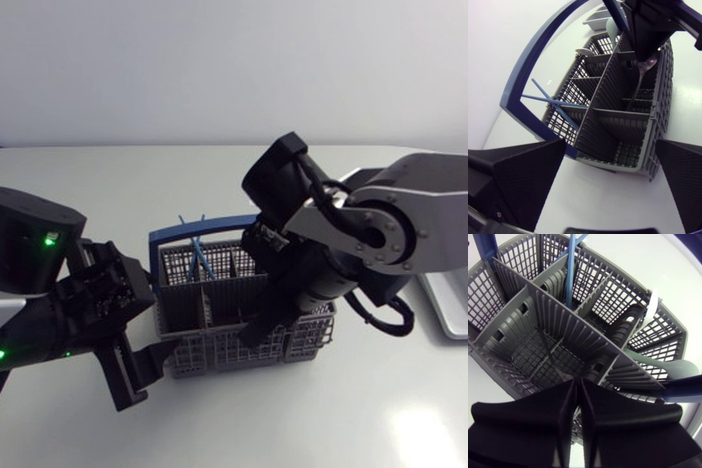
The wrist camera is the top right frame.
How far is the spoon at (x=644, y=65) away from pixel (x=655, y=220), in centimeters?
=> About 23.7 centimeters, straight-line.
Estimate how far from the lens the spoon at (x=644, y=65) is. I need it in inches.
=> Roughly 7.5 inches from the viewpoint.
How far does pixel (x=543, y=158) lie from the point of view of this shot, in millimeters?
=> I'd estimate 79 millimeters.
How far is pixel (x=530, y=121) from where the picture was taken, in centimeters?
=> Approximately 11.0 centimeters.
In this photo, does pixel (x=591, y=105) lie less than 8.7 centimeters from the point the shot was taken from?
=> no
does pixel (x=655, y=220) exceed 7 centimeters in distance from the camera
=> yes
